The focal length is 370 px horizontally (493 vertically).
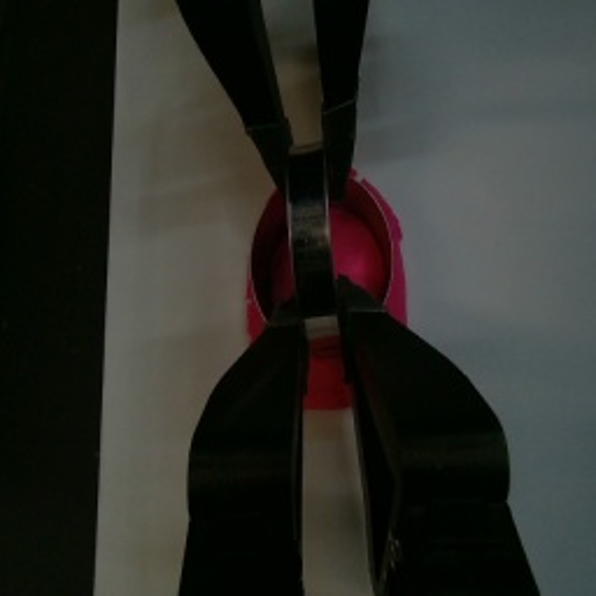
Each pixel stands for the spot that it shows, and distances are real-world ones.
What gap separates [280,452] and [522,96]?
16.4 centimetres

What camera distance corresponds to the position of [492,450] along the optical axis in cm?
7.1

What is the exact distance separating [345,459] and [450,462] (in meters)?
0.099

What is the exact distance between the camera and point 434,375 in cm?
8.5

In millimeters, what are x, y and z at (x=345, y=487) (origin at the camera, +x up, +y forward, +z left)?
(-64, 163, -23)

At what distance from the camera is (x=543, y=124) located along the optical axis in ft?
0.522

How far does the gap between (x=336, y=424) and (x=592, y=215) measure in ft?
0.422

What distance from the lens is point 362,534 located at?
161mm

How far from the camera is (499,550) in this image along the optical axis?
6.5 centimetres

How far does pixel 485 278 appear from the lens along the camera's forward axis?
158mm

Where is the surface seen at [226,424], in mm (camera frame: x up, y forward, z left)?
(-21, 79, 15)

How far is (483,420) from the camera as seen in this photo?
2.93 inches

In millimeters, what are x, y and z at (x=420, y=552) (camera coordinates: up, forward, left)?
(-35, 65, -23)

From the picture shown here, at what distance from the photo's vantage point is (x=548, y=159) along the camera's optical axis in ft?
0.518

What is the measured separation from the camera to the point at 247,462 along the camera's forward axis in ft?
0.235
